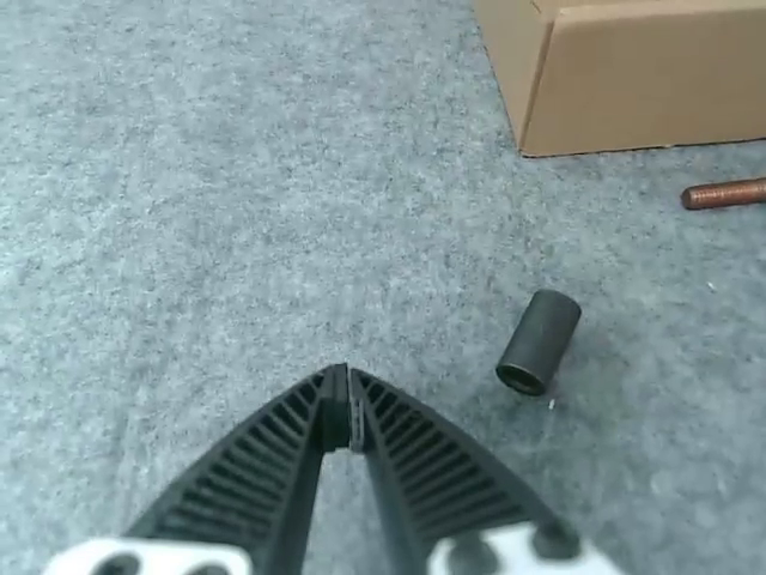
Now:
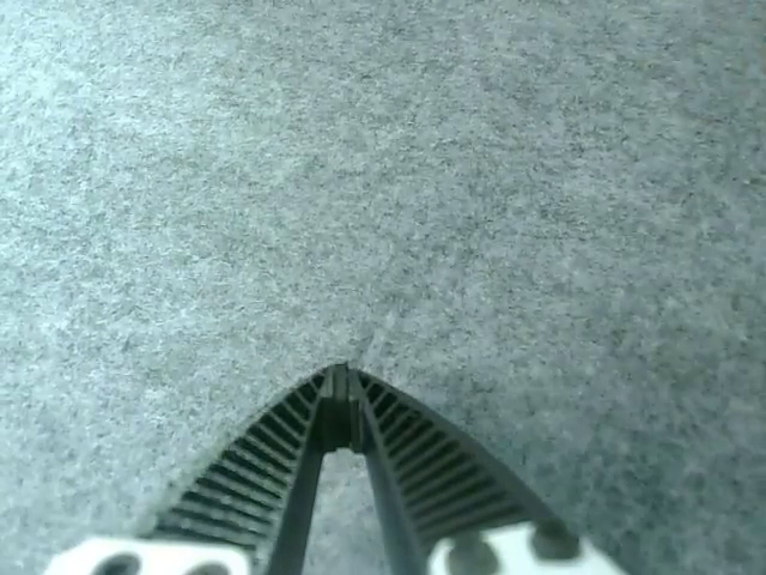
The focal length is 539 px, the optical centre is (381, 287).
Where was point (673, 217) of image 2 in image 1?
[381, 204]
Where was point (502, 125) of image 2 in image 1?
[209, 170]
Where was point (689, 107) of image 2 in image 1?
[374, 103]
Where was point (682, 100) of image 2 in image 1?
[368, 98]
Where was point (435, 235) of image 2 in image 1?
[167, 296]
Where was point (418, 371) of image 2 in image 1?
[179, 435]
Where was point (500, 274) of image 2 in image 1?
[239, 311]
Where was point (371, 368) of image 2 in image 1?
[131, 451]
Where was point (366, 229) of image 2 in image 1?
[97, 314]
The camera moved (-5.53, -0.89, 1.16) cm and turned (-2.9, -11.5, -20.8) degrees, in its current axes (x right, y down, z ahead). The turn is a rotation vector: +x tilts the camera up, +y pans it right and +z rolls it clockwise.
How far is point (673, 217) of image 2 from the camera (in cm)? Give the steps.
Match in image 1: (381, 204)
Lens distortion: small
With the camera's turn undone = (381, 204) rotated by (2.9, 11.5, 20.8) degrees = (525, 199)
Disparity in x = 525 - 673 = -148 px
Pixels from centre = 525 - 381 = 144 px
Depth = (focal length * move right - pixels from centre * move ahead) / disparity = (539 * (-5.53) - 144 * 1.16) / (-148) = (-2980.67 - 167.04) / (-148) = -3147.71 / (-148) = 21.3 cm
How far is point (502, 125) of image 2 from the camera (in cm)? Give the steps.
Match in image 1: (209, 170)
Lens distortion: small
With the camera's turn undone = (209, 170) rotated by (2.9, 11.5, 20.8) degrees = (374, 113)
Disparity in x = 374 - 502 = -128 px
Pixels from centre = 374 - 381 = -7 px
Depth = (focal length * move right - pixels from centre * move ahead) / disparity = (539 * (-5.53) - (-7) * 1.16) / (-128) = (-2980.67 - (-8.12)) / (-128) = -2972.55 / (-128) = 23.2 cm
